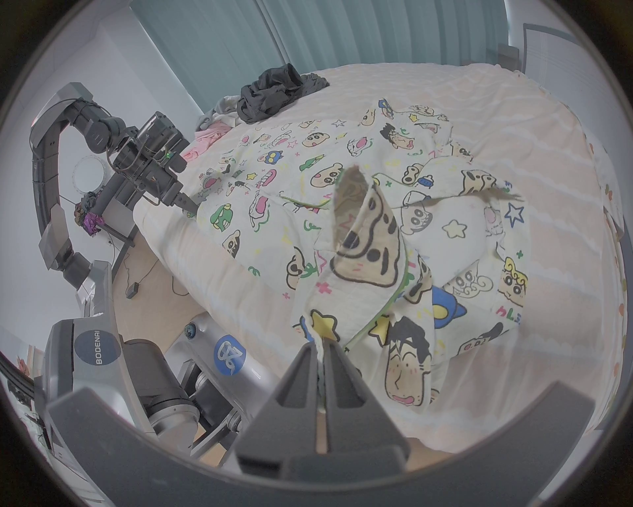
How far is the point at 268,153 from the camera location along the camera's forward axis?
0.325 metres

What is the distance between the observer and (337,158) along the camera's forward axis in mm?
231

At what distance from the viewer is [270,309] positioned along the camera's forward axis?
0.170m

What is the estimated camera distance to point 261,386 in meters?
0.295

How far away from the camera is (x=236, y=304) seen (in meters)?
0.189

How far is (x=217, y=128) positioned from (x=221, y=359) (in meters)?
0.832

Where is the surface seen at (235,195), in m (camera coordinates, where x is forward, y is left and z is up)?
(0.248, 0.128, 0.092)

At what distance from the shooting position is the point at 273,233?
0.188 m

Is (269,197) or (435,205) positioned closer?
(435,205)

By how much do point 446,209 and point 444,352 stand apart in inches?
5.25

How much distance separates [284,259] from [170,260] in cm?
30.9

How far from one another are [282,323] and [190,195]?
43.7cm

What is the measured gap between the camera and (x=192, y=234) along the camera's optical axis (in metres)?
0.282

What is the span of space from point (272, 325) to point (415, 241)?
164mm

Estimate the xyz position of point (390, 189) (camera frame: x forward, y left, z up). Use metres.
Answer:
(0.183, -0.087, 0.074)

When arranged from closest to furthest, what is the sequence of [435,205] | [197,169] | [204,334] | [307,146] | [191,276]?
[435,205] < [191,276] < [307,146] < [204,334] < [197,169]

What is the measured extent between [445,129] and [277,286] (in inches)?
13.46

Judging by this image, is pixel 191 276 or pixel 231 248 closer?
pixel 231 248

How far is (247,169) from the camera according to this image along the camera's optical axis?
0.318m

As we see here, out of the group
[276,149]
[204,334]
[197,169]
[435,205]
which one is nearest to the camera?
[435,205]

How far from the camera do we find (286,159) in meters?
0.289

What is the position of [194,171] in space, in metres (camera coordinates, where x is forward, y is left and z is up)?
(0.481, 0.426, 0.287)

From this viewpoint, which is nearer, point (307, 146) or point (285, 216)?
point (285, 216)
